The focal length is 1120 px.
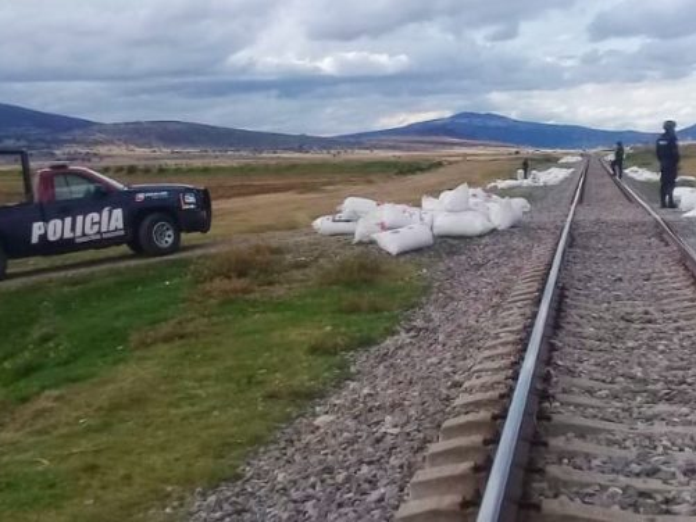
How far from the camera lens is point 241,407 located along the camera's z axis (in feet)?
28.5

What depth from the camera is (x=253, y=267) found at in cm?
1701

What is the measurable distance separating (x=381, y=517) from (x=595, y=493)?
3.43 ft

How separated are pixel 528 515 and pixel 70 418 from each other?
5.60 m

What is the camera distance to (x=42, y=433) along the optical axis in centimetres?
918

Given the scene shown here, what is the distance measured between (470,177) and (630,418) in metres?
52.7

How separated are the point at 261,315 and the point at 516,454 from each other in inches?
314

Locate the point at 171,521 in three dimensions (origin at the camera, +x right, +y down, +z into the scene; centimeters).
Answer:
(-97, 143, 615)

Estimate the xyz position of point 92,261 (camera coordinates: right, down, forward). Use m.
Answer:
(-4.95, 0.01, 21.64)

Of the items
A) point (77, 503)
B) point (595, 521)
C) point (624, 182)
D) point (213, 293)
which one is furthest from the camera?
point (624, 182)

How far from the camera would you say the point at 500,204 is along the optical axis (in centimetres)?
2204

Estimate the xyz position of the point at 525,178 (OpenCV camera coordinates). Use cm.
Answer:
(756, -351, 4737)

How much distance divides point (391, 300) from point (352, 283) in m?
1.71

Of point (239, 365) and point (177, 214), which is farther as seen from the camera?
point (177, 214)

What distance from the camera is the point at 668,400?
23.6 feet

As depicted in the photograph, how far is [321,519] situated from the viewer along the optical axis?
18.6ft

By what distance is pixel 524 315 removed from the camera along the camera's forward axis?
10330mm

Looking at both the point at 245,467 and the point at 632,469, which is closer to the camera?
the point at 632,469

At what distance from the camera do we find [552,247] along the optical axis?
16786mm

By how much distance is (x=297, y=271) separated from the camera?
17.2 meters

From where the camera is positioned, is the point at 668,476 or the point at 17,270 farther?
the point at 17,270

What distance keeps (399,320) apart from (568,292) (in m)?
1.86

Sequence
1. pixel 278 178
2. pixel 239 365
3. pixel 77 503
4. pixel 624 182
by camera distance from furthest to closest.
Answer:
pixel 278 178 > pixel 624 182 > pixel 239 365 > pixel 77 503
